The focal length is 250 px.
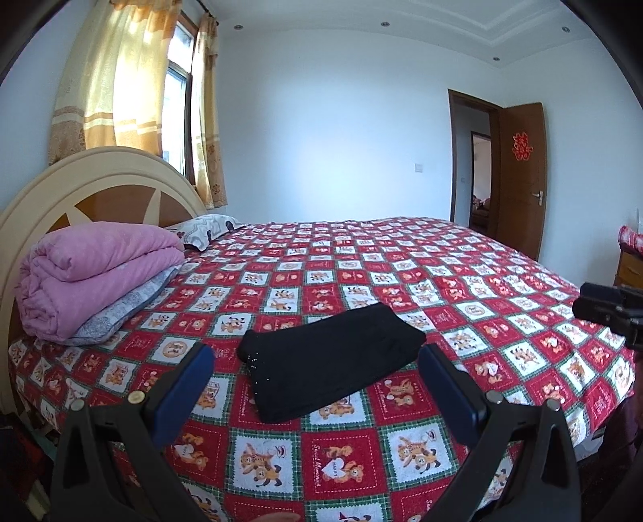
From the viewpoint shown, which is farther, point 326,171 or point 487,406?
point 326,171

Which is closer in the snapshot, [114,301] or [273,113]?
[114,301]

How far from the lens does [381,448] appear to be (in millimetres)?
241

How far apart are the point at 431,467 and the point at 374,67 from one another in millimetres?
3001

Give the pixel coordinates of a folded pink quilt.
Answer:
(93, 273)

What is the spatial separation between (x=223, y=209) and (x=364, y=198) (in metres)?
1.40

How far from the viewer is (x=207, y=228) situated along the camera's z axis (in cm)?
113.3

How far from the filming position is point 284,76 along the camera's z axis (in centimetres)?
192.4

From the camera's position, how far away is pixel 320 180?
2.36 m

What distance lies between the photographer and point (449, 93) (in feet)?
6.35

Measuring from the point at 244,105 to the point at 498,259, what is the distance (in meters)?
2.56

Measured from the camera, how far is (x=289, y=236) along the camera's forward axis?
1250 mm

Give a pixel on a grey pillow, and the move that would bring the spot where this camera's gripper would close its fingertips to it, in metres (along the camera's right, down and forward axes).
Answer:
(121, 309), offset (-0.456, 0.050, 0.316)

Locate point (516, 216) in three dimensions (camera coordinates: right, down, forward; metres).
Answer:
(2.382, -0.677, 2.111)

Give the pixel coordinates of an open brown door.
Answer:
(523, 177)

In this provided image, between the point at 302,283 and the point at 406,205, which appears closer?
the point at 302,283

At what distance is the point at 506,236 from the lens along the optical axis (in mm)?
2336

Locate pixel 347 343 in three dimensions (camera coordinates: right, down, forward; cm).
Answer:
(5.1, 10.8, 37.1)

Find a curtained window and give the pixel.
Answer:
(177, 92)

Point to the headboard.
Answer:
(93,189)

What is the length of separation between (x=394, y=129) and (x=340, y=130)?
1.911 feet

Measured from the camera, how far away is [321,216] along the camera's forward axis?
2.50 metres

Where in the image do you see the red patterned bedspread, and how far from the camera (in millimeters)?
[402, 273], 759 millimeters
